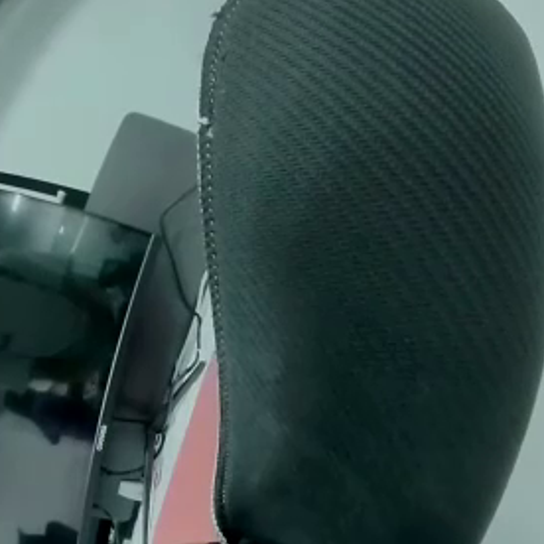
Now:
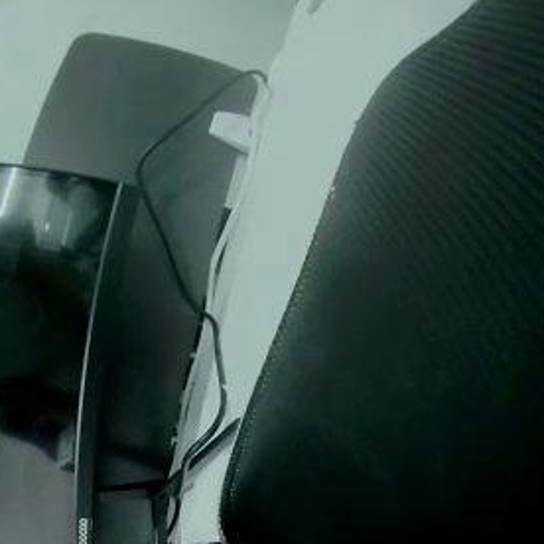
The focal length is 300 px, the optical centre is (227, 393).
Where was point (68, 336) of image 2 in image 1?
[116, 313]
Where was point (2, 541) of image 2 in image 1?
[47, 439]
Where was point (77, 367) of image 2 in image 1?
[119, 331]
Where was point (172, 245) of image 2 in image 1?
[178, 268]
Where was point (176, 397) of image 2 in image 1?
[172, 365]
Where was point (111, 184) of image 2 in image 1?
[143, 232]
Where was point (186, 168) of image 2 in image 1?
[190, 220]
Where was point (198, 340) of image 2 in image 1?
[188, 329]
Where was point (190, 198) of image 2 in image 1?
[191, 239]
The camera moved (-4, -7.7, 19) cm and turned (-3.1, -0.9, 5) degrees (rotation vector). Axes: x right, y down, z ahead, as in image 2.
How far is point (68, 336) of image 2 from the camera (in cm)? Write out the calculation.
Same point in image 1: (116, 313)
Lens distortion: too large to triangulate
Depth: about 21.1 cm
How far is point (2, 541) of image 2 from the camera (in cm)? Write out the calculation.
Same point in image 1: (47, 439)
Lens distortion: too large to triangulate
Depth: about 24.7 cm
